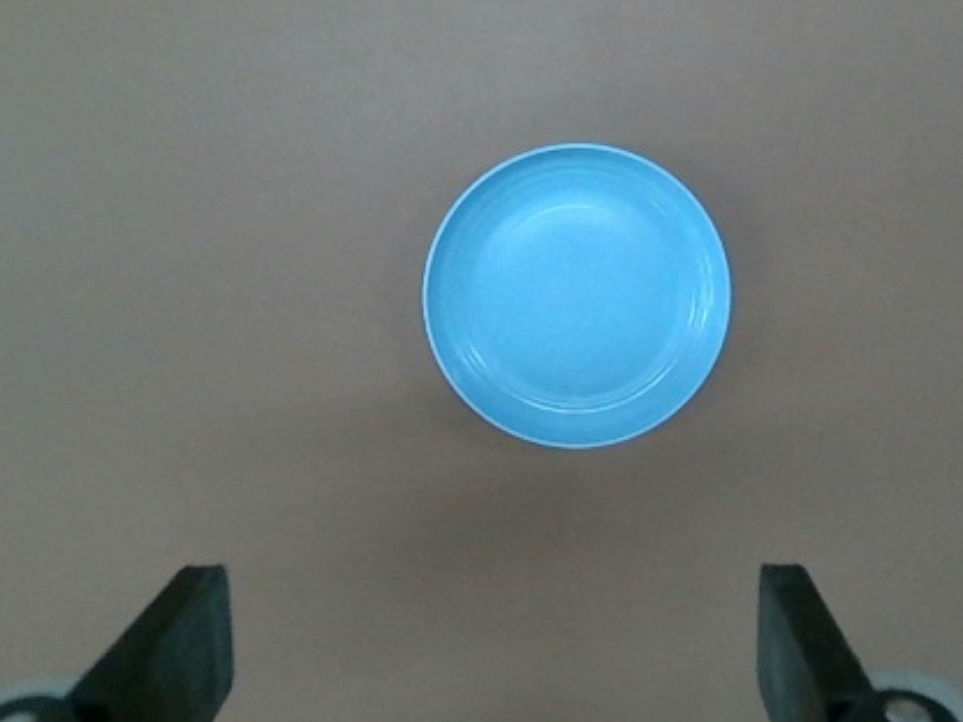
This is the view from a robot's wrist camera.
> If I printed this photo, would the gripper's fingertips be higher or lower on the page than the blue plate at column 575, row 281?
lower
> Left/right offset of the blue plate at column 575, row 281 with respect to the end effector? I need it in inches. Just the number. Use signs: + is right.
+0.9
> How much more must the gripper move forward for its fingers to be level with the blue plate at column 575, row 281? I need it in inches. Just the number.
16.9
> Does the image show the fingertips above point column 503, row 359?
no
